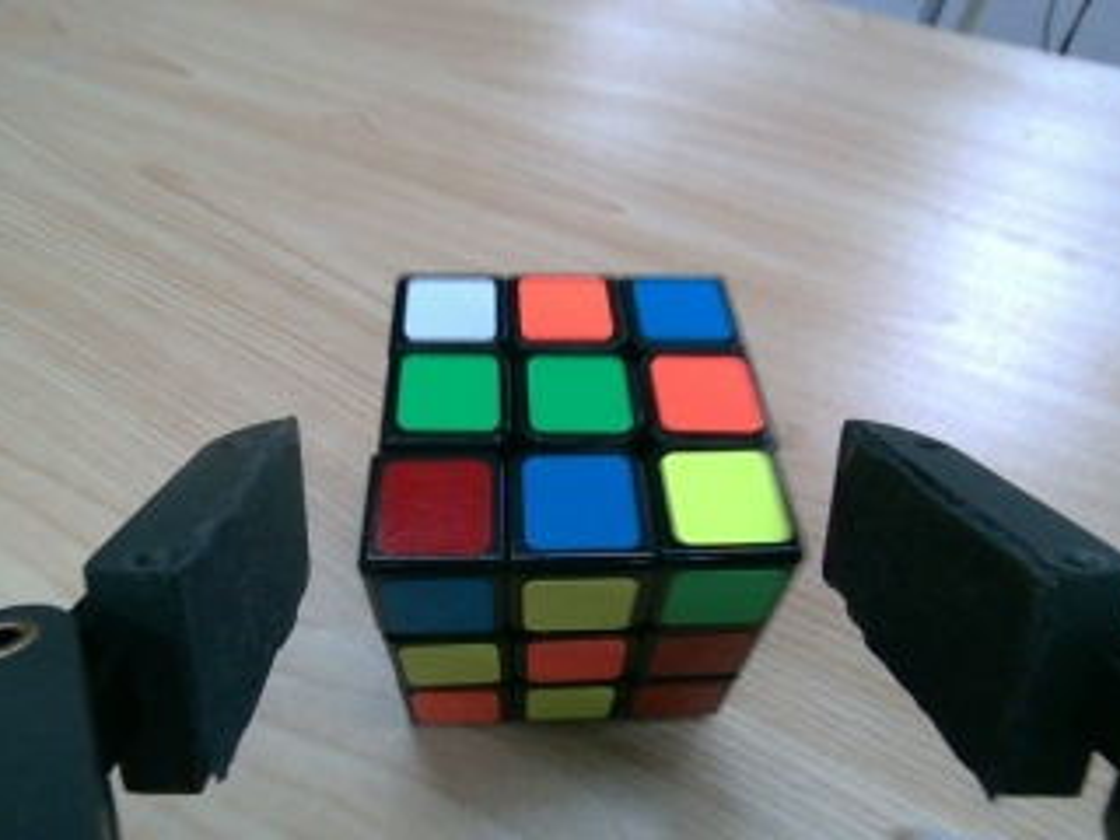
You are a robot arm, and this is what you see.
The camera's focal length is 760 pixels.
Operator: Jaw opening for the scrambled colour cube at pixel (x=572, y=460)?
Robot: 5.2 cm
